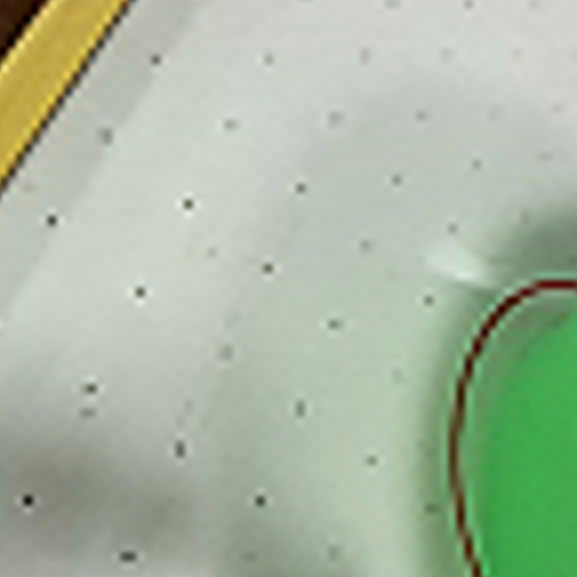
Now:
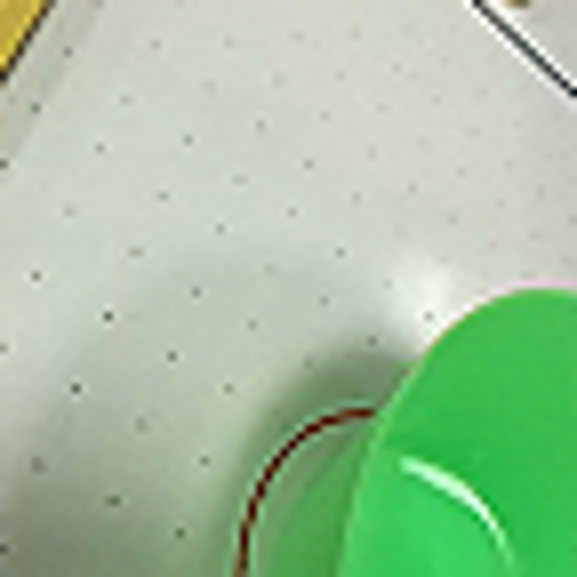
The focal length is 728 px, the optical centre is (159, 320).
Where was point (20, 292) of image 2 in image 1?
[255, 83]
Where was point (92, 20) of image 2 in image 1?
out of view
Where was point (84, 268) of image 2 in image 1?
[319, 72]
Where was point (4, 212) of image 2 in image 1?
out of view
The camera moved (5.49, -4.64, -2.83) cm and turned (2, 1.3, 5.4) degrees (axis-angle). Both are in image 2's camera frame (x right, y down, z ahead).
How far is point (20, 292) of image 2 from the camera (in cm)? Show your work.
In image 1: (255, 83)
Lens distortion: small
Corrected for the turn = (255, 83) rotated by (-2, -1.3, -5.4) degrees = (216, 104)
Disparity in x = 216 - 20 = 196 px
Pixels from centre = 216 - 159 = 57 px
Depth = (focal length × move right - pixels from centre × move ahead) / disparity = (728 × 5.49 - 57 × (-2.83)) / 196 = (3996.72 - (-161.31)) / 196 = 4158.03 / 196 = 21.2 cm
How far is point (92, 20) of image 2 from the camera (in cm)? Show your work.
In image 1: out of view, so can't triangulate
Estimated depth ≈ 24.6 cm
